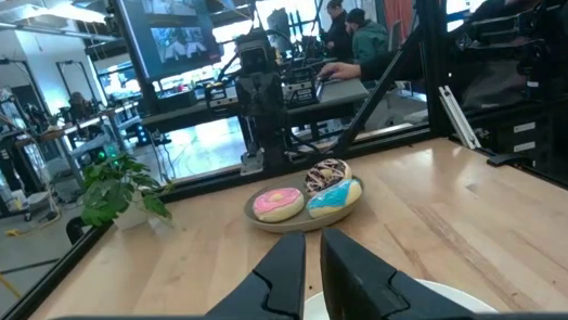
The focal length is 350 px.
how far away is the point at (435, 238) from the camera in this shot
about 41.1 centimeters
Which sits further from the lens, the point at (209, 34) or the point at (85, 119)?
the point at (85, 119)
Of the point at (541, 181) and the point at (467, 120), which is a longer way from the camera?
the point at (467, 120)
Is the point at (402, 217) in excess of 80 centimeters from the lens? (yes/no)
no
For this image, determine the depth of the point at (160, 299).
about 42.4 centimeters
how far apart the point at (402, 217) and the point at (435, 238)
about 6.8 centimeters
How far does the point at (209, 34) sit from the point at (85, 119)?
about 291.4 centimeters
